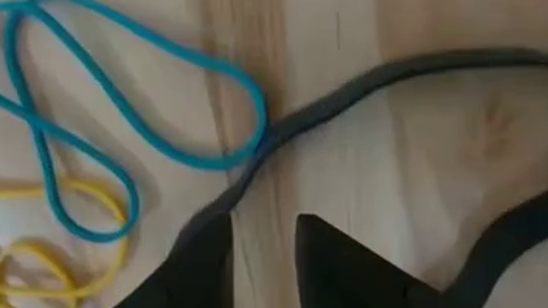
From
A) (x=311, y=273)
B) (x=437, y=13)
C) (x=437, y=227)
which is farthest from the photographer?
(x=437, y=227)

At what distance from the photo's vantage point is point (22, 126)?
0.459 feet

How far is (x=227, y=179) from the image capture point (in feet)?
0.456

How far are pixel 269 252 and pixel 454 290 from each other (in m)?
0.051

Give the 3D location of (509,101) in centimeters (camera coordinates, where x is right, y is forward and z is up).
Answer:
(5.4, 12.3, 1.2)

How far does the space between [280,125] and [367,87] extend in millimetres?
23

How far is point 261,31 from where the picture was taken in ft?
0.401

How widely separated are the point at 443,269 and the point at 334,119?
52mm

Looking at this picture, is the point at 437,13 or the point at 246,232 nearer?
the point at 437,13

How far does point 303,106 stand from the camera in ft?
0.421

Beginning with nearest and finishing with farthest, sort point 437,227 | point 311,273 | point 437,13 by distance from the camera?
point 311,273 < point 437,13 < point 437,227

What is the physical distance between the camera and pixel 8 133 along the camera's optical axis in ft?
0.464

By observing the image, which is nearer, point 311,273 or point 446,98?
point 311,273

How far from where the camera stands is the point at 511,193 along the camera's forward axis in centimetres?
13.1

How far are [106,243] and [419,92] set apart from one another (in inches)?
3.92

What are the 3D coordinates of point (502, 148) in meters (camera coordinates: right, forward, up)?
(0.054, 0.127, 0.001)

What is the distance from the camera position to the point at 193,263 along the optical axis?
0.079 metres

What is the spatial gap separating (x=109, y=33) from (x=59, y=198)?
55 mm

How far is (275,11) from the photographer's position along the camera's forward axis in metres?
0.120

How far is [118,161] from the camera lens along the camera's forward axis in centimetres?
14.1

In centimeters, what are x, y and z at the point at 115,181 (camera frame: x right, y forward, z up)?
(-4.7, 14.4, -0.8)

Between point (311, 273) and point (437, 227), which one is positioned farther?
point (437, 227)
